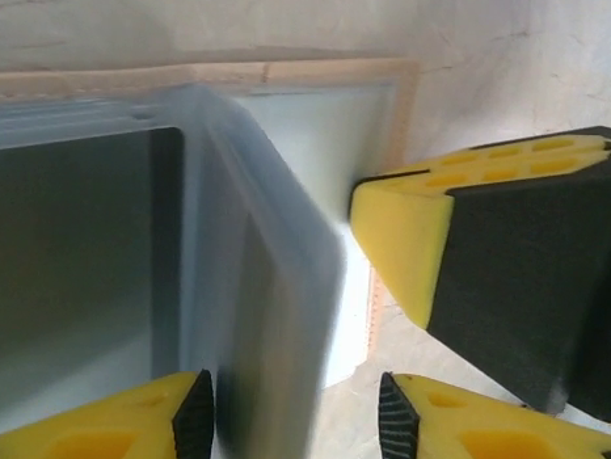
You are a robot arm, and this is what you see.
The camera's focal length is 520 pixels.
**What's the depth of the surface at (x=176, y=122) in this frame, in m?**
0.102m

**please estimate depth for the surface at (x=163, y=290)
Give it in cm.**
11.6cm

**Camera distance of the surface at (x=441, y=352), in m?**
0.263m

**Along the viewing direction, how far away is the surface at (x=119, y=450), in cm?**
7.0cm

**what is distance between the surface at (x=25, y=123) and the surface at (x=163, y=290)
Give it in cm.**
4.8cm

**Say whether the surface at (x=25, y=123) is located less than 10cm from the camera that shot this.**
yes

